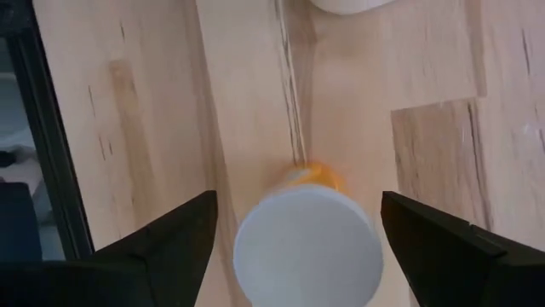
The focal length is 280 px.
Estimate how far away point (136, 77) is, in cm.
15.0
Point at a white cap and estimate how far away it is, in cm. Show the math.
Pixel: (307, 247)
Edge pixels: (235, 245), (380, 245)
Size in the image = 380 - 235 = 145 px
Real size ≈ 4.0 cm
Depth = focal length × real size / size in the image = 280 × 4.0 / 145 = 7.7 cm
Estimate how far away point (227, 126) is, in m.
0.145
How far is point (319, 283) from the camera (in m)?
0.077
